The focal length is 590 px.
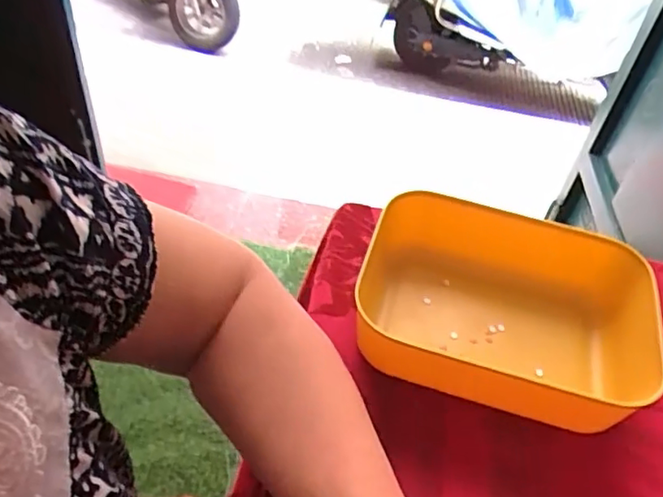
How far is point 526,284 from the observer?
441 millimetres

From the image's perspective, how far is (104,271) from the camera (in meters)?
0.271

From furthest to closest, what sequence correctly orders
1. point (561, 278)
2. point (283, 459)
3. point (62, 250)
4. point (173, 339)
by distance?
point (561, 278)
point (173, 339)
point (283, 459)
point (62, 250)

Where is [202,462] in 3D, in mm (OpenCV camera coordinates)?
(-251, 417, 1155)

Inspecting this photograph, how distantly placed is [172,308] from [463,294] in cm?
21.6

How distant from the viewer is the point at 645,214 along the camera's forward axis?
1.027 metres

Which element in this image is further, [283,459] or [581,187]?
[581,187]

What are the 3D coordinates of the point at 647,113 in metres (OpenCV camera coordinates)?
(0.609, -0.261, 1.134)

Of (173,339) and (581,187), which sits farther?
(581,187)

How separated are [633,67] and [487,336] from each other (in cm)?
93.3

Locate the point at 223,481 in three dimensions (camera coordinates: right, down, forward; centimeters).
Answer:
(-20.8, 44.6, 113.6)

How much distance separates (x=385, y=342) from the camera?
0.352 meters

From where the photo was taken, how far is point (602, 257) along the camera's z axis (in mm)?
422

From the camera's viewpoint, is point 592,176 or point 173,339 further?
point 592,176

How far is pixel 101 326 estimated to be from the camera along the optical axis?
0.285 meters

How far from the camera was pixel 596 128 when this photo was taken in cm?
122.7

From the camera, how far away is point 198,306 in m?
0.338

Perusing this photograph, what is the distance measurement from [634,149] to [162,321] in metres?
1.139

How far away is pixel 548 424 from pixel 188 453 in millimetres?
941

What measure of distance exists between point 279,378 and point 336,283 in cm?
14.6

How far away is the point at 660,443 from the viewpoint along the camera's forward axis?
0.376 m

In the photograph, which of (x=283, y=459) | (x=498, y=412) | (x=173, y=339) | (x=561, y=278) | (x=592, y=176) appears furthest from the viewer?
(x=592, y=176)

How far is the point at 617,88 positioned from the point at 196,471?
112.5 centimetres
